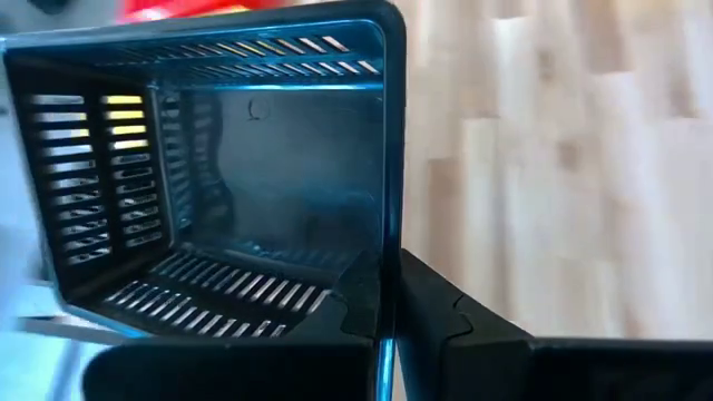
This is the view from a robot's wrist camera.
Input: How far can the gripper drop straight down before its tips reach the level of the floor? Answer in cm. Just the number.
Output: 28.6
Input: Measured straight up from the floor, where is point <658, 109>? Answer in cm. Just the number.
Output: 0.0
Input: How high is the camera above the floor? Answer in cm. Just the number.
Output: 39.3
